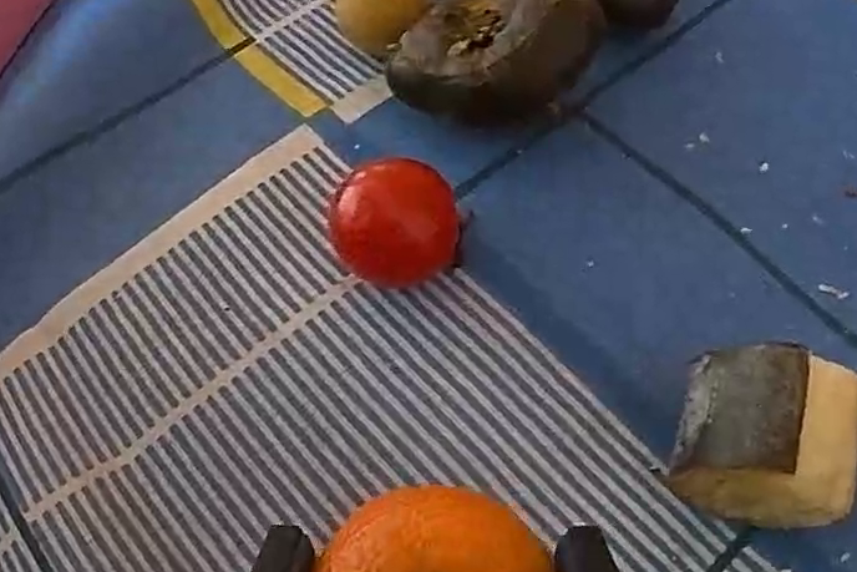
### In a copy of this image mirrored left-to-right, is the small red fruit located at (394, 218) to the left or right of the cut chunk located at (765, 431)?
Right

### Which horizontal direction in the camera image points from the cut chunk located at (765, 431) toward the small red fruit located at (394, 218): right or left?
Left

